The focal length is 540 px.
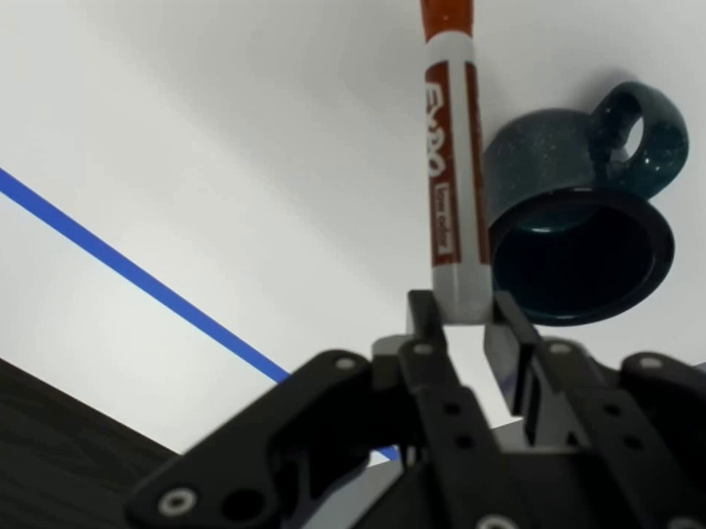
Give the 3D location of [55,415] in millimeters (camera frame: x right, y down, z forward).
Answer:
(-1115, 568, 2038)

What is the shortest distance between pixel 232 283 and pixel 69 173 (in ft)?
0.49

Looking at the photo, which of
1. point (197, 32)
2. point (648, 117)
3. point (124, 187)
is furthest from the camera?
point (124, 187)

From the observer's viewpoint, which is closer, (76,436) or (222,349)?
(222,349)

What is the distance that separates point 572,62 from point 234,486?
0.30 metres

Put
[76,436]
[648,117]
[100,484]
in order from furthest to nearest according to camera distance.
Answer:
[100,484] > [76,436] > [648,117]

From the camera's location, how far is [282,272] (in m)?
0.45

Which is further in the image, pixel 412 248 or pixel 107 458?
pixel 107 458

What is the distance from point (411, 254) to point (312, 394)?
0.32m

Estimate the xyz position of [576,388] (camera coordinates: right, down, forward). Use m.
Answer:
(0.043, 0.024, 0.104)

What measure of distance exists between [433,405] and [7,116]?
0.40 metres

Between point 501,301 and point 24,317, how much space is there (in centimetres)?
52.5

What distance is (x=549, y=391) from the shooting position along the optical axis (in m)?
0.11

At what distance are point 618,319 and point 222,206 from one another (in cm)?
32.9

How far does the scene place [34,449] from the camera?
2.23m

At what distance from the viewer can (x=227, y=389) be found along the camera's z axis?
57.5 cm

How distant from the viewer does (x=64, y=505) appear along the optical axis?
101.63 inches

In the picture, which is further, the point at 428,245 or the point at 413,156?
the point at 428,245

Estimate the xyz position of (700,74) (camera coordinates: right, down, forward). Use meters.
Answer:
(0.195, -0.107, 0.301)

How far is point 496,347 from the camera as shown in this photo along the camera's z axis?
0.16 metres

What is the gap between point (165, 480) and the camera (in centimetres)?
8.6

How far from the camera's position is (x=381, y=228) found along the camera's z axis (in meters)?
0.40

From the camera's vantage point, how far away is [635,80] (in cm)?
30.8
